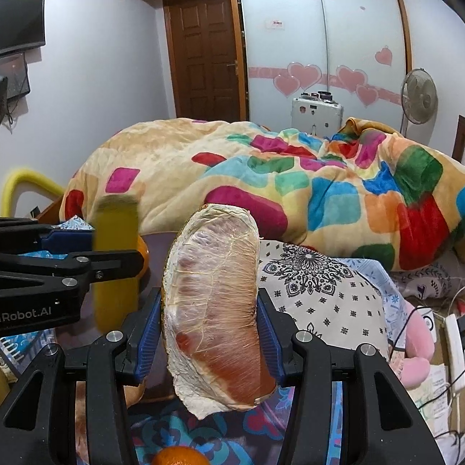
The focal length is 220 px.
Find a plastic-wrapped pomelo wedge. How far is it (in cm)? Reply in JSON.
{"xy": [216, 364], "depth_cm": 9.2}
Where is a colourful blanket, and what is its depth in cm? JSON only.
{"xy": [371, 193], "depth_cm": 39.0}
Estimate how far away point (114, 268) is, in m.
0.122
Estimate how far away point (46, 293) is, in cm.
6.5
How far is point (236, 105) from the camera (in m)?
2.147
